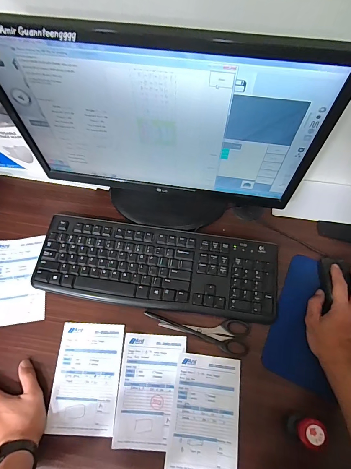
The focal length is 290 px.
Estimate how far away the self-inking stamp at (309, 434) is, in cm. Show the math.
Edge pixels: (289, 415), (324, 445)
True size across the view ≈ 6.4 cm
Size in pixels = sqrt((324 - 289)^2 + (445 - 415)^2) = 46 px
Depth = focal length * true size / size in pixels = 290 * 6.4 / 46 = 40.3 cm
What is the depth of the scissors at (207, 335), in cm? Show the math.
Edge pixels: (144, 314), (250, 326)
True size across the view ≈ 18.5 cm
Size in pixels = sqrt((250 - 144)^2 + (326 - 314)^2) = 107 px
Depth = focal length * true size / size in pixels = 290 * 18.5 / 107 = 50.1 cm
